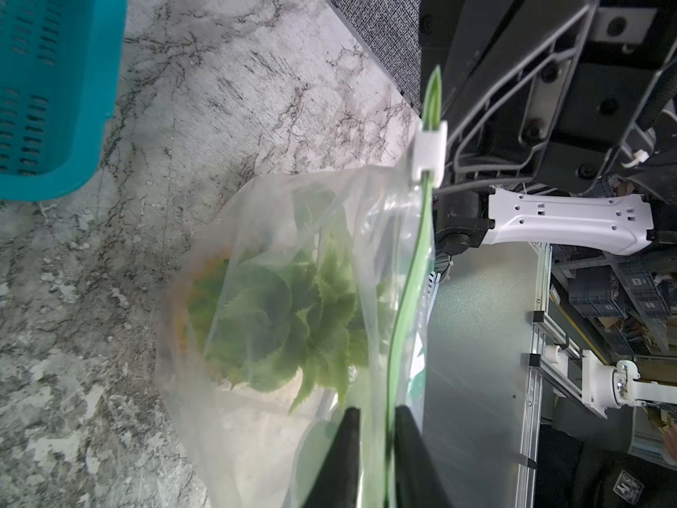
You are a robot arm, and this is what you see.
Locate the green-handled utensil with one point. can't see any green-handled utensil
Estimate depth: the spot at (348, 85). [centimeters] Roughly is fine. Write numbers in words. forty-seven centimetres
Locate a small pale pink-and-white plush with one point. can't see any small pale pink-and-white plush
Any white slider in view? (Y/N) Y
